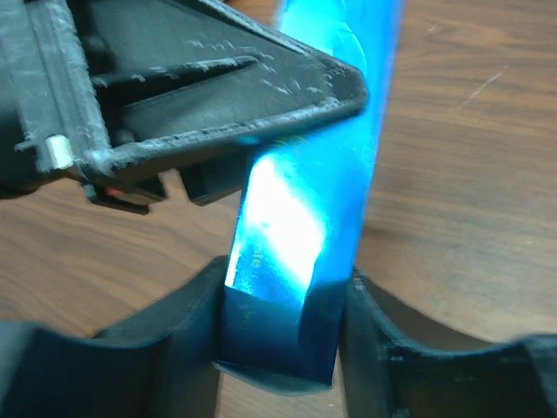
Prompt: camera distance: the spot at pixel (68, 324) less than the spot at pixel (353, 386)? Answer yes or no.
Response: No.

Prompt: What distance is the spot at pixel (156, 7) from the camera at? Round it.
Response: The distance from the camera to the spot at pixel (156, 7) is 11 cm.

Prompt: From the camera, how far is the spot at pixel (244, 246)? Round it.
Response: Along the camera's viewing axis, the spot at pixel (244, 246) is 11 cm out.

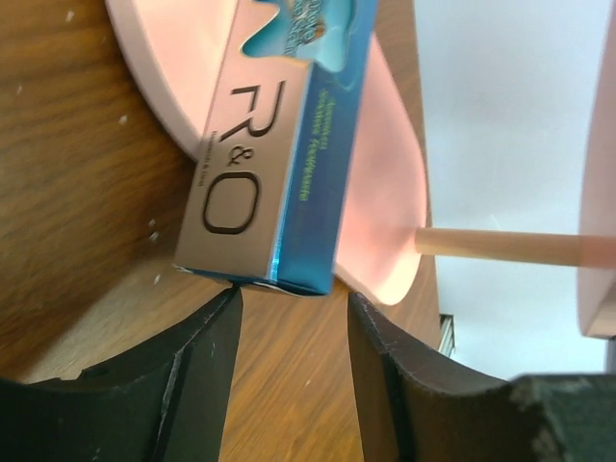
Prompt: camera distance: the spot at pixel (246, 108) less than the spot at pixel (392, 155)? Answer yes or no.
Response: Yes.

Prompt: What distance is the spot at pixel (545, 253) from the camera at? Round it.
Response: The distance from the camera to the spot at pixel (545, 253) is 35 cm.

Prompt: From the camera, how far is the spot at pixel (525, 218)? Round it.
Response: Along the camera's viewing axis, the spot at pixel (525, 218) is 57 cm out.

